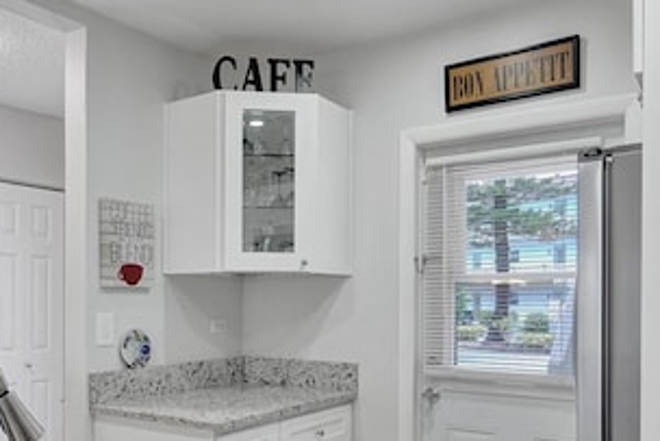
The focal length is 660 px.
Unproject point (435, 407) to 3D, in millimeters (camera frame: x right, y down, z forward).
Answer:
(466, 856, 3040)

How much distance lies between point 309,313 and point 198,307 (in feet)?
1.83

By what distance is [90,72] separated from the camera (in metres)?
2.79

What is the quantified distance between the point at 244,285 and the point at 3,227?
1748 mm

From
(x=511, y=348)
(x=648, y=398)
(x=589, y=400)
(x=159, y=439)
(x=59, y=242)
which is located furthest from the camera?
(x=59, y=242)

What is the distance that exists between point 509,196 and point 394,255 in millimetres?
541

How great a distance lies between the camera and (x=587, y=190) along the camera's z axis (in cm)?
187

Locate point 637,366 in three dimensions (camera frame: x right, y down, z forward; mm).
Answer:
(751, 373, 1758)

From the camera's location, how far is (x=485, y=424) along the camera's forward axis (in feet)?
9.55

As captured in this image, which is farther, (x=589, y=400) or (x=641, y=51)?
(x=589, y=400)

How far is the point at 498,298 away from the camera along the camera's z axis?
9.73ft

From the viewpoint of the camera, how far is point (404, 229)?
312cm

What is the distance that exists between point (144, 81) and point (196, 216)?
67cm

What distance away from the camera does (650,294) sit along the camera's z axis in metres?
1.45

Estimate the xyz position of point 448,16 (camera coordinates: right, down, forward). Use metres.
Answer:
(0.48, -0.85, 3.10)

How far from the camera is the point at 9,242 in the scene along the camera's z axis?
13.3 feet

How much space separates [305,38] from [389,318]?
138 centimetres

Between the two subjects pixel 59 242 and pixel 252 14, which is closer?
pixel 252 14

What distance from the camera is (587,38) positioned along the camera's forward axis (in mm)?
2888

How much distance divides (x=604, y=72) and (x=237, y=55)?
1.61 meters

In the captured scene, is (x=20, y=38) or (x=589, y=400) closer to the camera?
(x=589, y=400)

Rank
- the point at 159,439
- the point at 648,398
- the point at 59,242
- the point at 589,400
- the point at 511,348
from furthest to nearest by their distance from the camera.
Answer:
the point at 59,242
the point at 511,348
the point at 159,439
the point at 589,400
the point at 648,398

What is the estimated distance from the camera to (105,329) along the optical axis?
2692 millimetres
